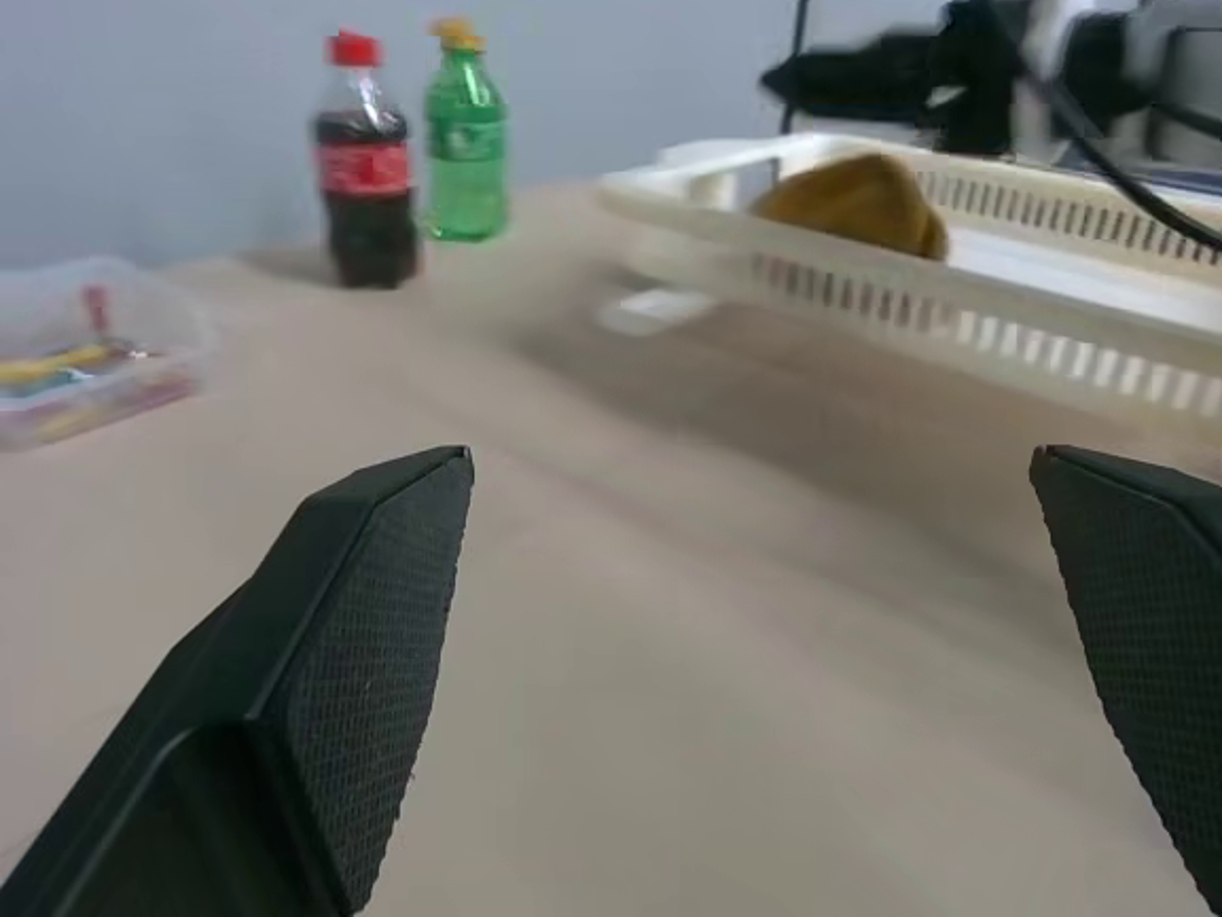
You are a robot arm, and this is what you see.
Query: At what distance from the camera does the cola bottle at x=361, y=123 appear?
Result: 48.6 cm
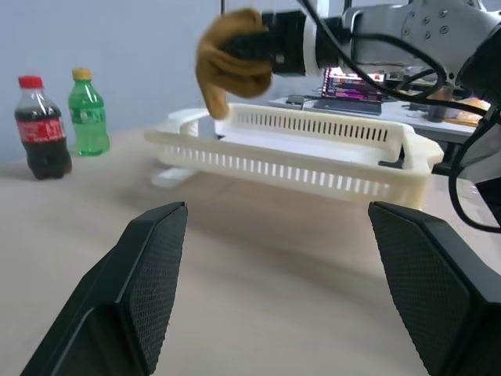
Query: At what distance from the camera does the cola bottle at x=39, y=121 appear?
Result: 43.3 cm
